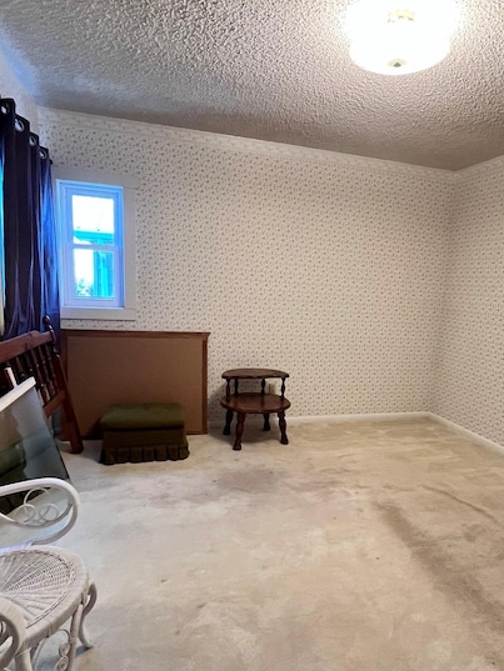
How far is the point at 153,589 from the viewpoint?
189cm

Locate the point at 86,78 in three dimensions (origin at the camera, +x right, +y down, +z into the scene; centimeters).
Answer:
(-99, -156, 297)

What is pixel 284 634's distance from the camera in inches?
63.4

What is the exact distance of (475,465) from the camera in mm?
3256

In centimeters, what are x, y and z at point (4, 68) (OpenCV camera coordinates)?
(-136, -147, 275)

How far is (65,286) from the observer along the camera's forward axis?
3.79 metres

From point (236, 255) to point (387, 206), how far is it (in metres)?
1.54

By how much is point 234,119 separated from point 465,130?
1.70 metres

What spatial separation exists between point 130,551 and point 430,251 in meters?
3.77

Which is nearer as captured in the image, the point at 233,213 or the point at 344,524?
the point at 344,524

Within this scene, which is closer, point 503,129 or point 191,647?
point 191,647

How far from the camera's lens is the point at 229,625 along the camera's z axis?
1661mm

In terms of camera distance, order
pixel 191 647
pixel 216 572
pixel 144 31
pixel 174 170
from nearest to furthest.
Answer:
pixel 191 647
pixel 216 572
pixel 144 31
pixel 174 170

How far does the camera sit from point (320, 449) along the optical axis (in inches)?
141

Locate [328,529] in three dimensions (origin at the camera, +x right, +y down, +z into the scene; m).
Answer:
(0.43, 1.08, 2.35)

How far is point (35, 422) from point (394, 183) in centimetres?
362

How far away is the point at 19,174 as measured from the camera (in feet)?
8.90

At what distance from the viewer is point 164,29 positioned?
2299 millimetres

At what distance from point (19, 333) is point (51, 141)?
170 cm

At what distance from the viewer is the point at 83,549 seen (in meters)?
2.19

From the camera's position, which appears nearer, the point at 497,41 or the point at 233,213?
the point at 497,41

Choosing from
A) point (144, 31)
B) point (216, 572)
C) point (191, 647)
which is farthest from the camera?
point (144, 31)

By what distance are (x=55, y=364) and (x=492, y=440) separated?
362cm
